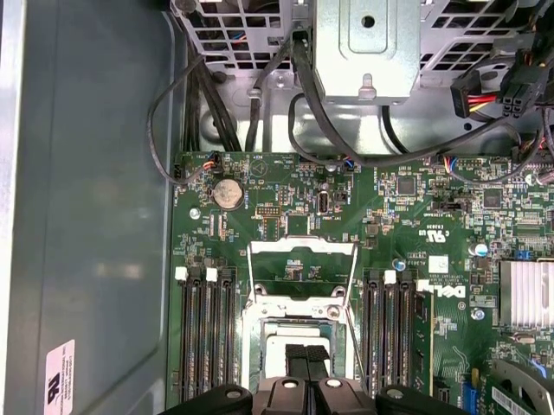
Input: Taking 10 cm as the threshold, is the spot at pixel (503, 74) beyond it from the camera?
(A) Yes
(B) No
Output: A
Input: Say which is more distant from the camera: the spot at pixel (377, 293) or the spot at pixel (54, 134).
(A) the spot at pixel (54, 134)
(B) the spot at pixel (377, 293)
Output: B
Input: the depth at the spot at pixel (530, 167)?
(A) 48.0 cm
(B) 11.1 cm
(C) 99.8 cm
(D) 23.1 cm
Output: D
Input: Compute the depth of the spot at pixel (385, 293) in camera coordinates.
(A) 22.8 cm
(B) 34.7 cm
Output: A
Input: How far into the scene is the spot at pixel (479, 207), counting from the camera?
(A) 13.2 cm
(B) 7.5 cm
(C) 23.2 cm
Output: C
Input: Based on this photo, what's the distance between the spot at pixel (224, 110) and the spot at pixel (530, 167)?
(A) 11.8 cm
(B) 21.6 cm
Output: B
